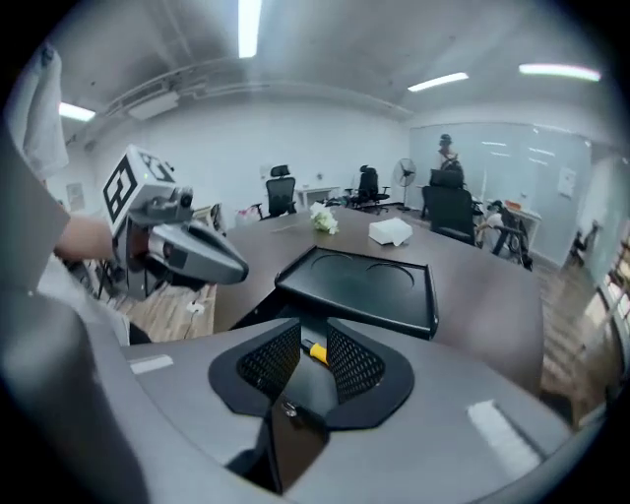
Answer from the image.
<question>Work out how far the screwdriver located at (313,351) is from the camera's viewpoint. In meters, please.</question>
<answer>Around 0.182 m</answer>
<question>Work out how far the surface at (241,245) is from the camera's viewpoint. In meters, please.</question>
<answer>Around 0.584 m</answer>
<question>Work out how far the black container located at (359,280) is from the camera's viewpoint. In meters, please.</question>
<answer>Around 0.235 m</answer>
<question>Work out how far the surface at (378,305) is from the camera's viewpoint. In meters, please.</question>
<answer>Around 0.183 m</answer>
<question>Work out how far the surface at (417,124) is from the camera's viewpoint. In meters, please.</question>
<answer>Around 2.811 m</answer>
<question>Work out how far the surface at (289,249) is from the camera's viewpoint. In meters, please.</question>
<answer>Around 0.517 m</answer>
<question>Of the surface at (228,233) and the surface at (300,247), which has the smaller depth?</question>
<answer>The surface at (300,247)</answer>
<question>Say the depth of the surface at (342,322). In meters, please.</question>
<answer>Around 0.098 m</answer>
